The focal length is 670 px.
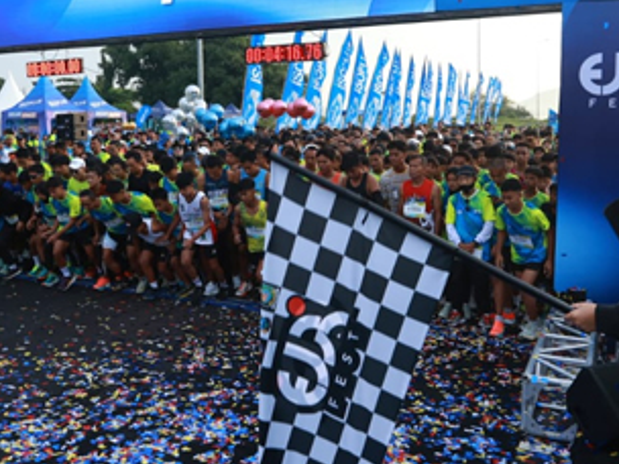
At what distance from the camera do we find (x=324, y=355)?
2533 mm

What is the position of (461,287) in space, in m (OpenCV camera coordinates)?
(1.73, 0.61, 8.07)

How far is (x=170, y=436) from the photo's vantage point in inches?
194

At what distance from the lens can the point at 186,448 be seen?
4.76 meters

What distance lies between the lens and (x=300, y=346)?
2.54 m

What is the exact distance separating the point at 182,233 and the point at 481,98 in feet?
247

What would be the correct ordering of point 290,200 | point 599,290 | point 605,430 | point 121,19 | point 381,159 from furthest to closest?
point 381,159
point 121,19
point 599,290
point 605,430
point 290,200

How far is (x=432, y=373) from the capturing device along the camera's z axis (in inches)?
246

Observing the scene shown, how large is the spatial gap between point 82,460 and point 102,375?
62.6 inches

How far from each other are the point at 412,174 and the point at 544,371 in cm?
301

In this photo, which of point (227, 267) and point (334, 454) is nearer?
point (334, 454)

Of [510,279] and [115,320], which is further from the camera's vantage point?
[115,320]

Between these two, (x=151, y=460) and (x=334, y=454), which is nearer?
(x=334, y=454)

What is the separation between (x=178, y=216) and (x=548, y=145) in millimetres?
11073

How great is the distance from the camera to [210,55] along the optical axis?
5387 cm

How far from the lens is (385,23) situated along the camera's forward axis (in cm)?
739

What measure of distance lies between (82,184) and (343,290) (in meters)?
7.97

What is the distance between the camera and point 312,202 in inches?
96.7

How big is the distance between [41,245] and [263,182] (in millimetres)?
4001

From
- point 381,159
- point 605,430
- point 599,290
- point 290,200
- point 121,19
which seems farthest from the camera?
point 381,159

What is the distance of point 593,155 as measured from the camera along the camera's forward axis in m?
6.54

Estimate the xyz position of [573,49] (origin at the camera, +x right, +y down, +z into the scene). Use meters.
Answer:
(2.48, -1.75, 6.42)

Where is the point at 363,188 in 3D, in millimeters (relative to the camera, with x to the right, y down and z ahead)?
(598, -531, 7765)
